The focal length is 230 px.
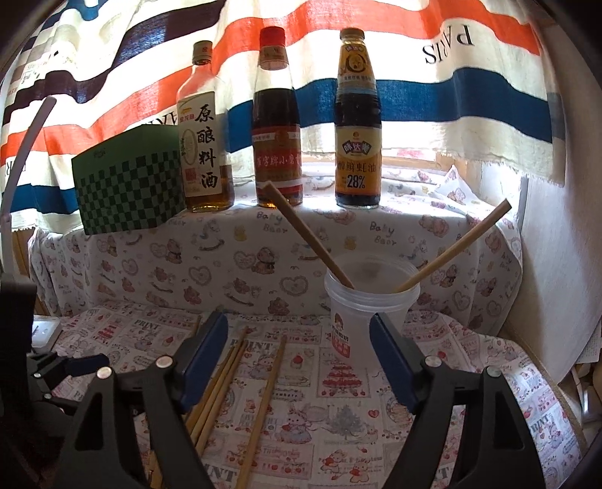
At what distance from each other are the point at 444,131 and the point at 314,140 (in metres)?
0.193

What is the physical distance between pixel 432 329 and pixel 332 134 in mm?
295

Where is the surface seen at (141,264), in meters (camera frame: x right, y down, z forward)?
(-0.244, 0.016, 0.295)

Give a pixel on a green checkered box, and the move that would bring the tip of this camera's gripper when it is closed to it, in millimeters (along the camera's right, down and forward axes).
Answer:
[128,181], offset (-215, -128, 90)

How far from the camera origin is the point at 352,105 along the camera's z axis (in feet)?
0.722

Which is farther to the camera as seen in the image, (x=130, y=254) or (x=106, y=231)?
(x=130, y=254)

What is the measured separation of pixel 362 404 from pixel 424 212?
234mm

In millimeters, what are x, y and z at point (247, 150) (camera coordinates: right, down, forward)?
(-71, -143, 290)

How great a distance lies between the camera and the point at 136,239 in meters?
0.277

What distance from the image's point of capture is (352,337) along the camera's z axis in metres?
0.212

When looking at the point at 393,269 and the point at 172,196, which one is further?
the point at 172,196

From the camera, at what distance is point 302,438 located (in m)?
0.152

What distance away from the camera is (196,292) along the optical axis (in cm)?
31.2

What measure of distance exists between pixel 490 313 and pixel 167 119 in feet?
2.231

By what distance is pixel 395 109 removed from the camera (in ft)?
0.847

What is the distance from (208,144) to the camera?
0.826 ft

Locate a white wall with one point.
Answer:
[557, 263]

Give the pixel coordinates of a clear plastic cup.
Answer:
[371,301]

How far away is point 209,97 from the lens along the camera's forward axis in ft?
0.735

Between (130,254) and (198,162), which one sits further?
(130,254)
